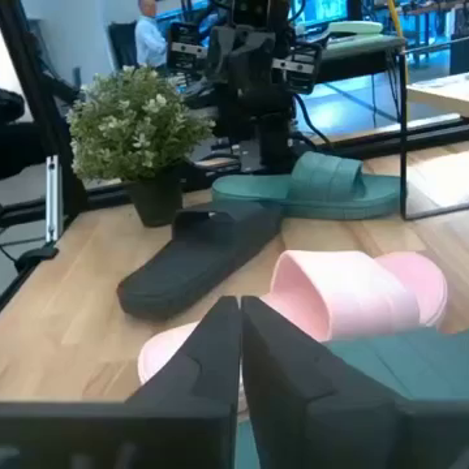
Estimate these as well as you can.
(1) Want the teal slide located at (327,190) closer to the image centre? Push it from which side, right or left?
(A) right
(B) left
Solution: (A)
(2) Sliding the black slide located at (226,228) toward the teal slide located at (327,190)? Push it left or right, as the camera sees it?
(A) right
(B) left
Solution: (A)
